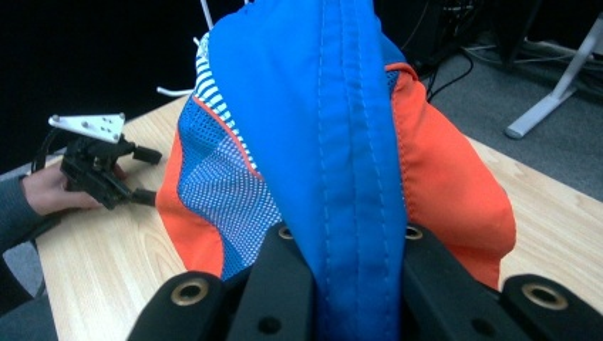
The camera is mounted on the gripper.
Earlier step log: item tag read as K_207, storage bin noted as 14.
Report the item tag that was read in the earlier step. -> K_207
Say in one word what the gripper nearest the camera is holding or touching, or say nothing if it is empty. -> fabric
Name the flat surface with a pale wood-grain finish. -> a table top
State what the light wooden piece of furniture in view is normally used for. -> working or placing things on
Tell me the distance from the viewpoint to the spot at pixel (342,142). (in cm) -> about 7.3 cm
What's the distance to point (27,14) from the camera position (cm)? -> about 105.3 cm
